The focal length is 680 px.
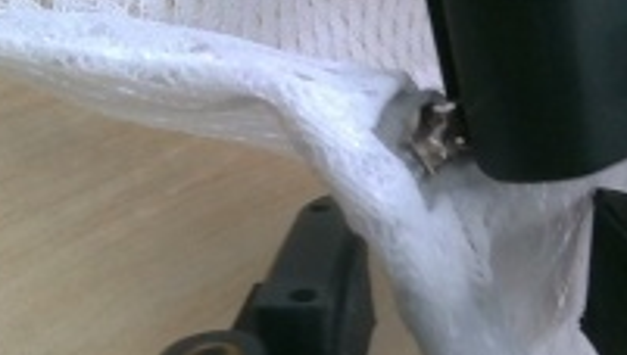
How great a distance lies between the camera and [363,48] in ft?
0.581

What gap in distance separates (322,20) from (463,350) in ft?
0.334

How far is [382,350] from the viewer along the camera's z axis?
158 millimetres

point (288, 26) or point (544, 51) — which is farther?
point (288, 26)

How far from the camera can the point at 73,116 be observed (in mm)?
137

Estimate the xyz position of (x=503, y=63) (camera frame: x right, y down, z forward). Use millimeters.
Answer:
(20, -12, 70)

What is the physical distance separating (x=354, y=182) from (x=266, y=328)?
0.018m

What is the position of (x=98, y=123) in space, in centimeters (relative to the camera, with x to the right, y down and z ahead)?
(-4.1, -1.0, 13.9)

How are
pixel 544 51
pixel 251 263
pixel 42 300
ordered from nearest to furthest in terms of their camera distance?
pixel 544 51 < pixel 42 300 < pixel 251 263

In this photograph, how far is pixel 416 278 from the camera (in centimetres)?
8.1

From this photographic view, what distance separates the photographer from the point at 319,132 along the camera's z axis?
0.247ft

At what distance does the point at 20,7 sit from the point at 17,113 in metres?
0.019

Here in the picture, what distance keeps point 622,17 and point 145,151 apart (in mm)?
101

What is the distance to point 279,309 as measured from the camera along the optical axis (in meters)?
0.071

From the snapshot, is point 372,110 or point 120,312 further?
point 120,312

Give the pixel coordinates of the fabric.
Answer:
[223,17]

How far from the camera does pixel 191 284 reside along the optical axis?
138mm

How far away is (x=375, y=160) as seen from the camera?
0.075 meters
